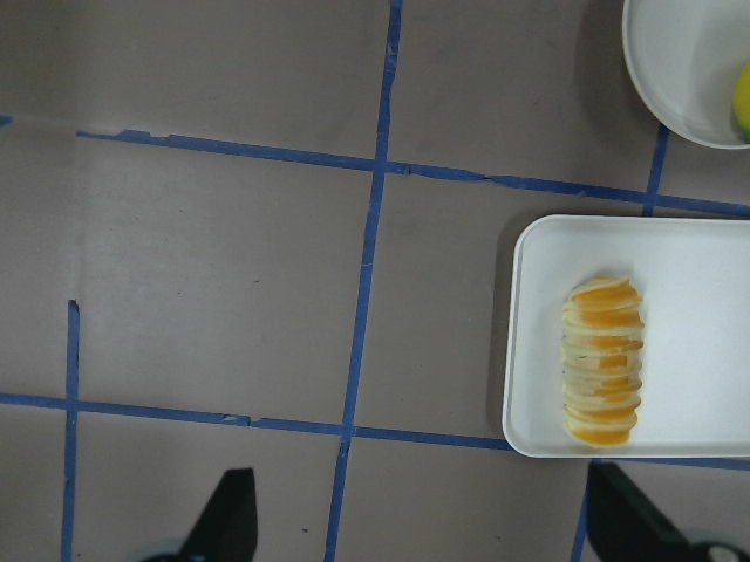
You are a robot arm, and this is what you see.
Q: Which way should you move, and how far in each direction, so you point directly at the white tray located at [688, 264] (millimeters)?
A: right by 266 mm / up by 43 mm
Q: Range to the white tray located at [688, 264] (millimeters)?
A: 485 mm
